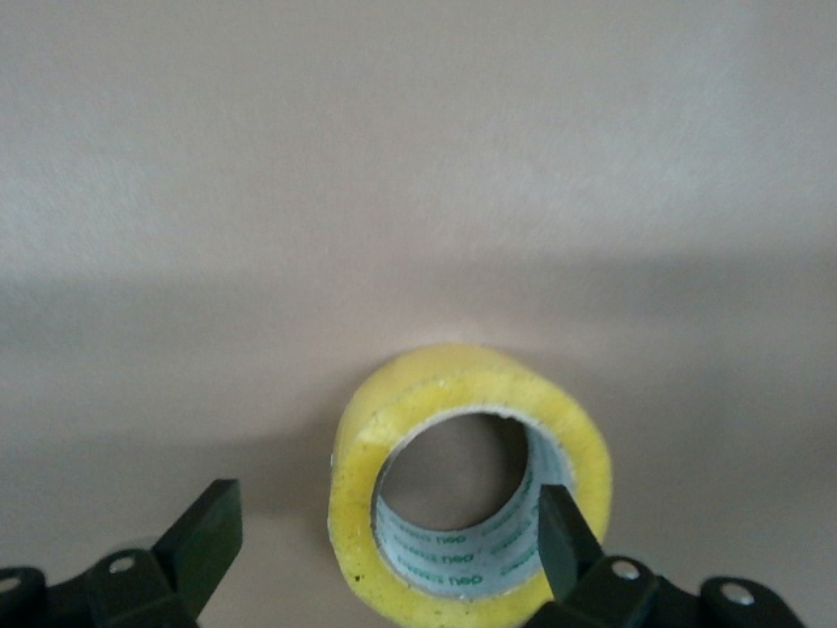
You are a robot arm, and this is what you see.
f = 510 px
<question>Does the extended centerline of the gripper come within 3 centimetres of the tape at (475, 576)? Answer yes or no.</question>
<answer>No</answer>
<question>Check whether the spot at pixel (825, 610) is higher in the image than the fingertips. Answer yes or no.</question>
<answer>No</answer>
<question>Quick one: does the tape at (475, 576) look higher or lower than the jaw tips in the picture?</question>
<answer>Lower</answer>
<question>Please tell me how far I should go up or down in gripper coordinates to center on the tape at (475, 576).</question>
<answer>4.3 centimetres down</answer>
